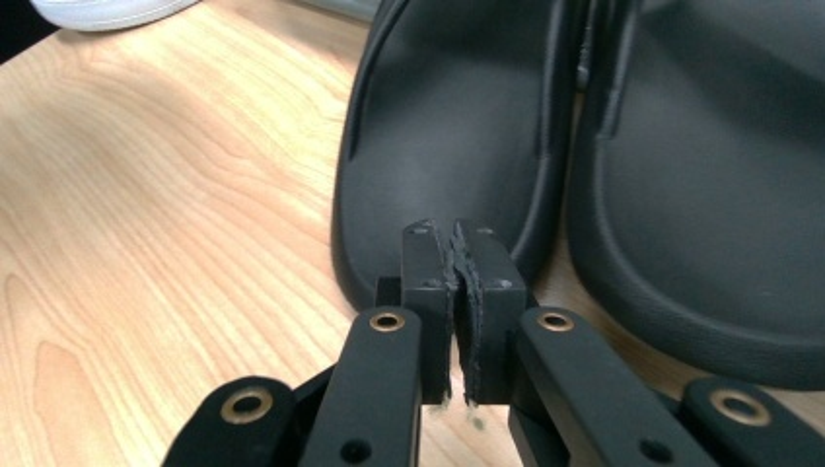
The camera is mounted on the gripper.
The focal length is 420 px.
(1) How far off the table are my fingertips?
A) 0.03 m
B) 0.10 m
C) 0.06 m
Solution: C) 0.06 m
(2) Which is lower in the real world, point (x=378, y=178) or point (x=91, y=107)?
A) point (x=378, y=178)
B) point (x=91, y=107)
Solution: B) point (x=91, y=107)
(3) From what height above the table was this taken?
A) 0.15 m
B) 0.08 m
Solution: A) 0.15 m
